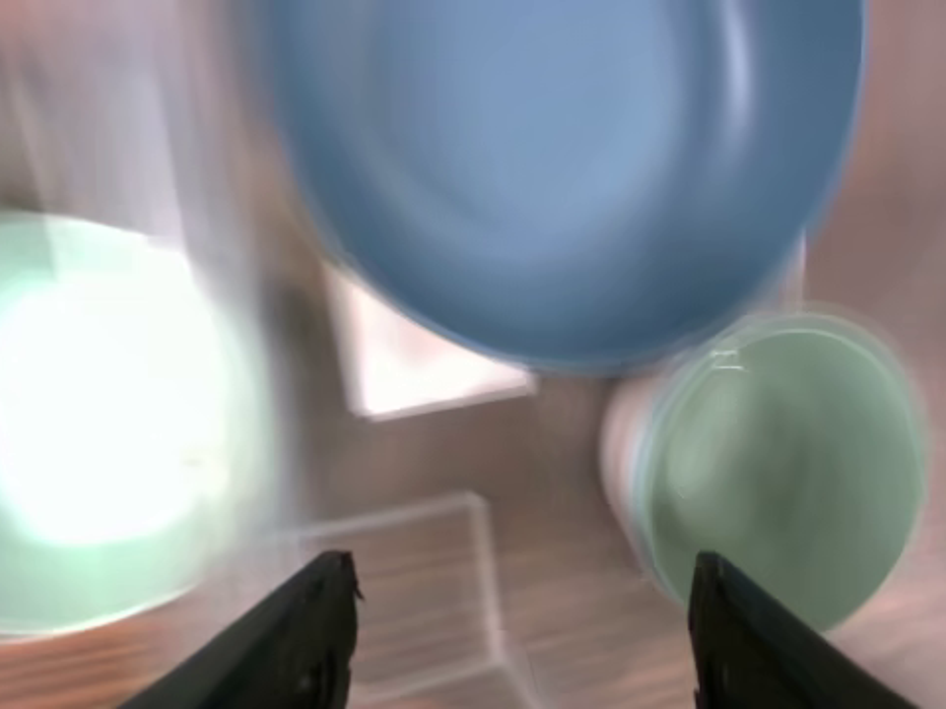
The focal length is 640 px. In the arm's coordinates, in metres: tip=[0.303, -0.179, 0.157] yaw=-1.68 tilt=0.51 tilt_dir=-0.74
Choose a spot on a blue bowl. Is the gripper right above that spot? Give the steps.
Blue bowl: pixel (568, 156)
Going straight down, the gripper lands at: (393, 418)
Gap right in the image ≈ 0.070 m
Gap up in the image ≈ 0.106 m
Image right, in the arm's axes = (cos(yaw), sin(yaw)) = (cos(-1.68), sin(-1.68)) = (-0.109, -0.994)
Image up, in the arm's axes = (-sin(yaw), cos(yaw)) = (0.994, -0.109)
Move = gap right × image right + gap up × image up = 0.070 × (-0.109, -0.994) + 0.106 × (0.994, -0.109) = (0.098, -0.081) m
New position = tip + move = (0.303, -0.179) + (0.098, -0.081) = (0.401, -0.260) m
Length of the move = √(0.098² + (-0.081)²) = 0.127 m
Lined up (within 0.02 m)? 0.127 ≥ 0.02, so no
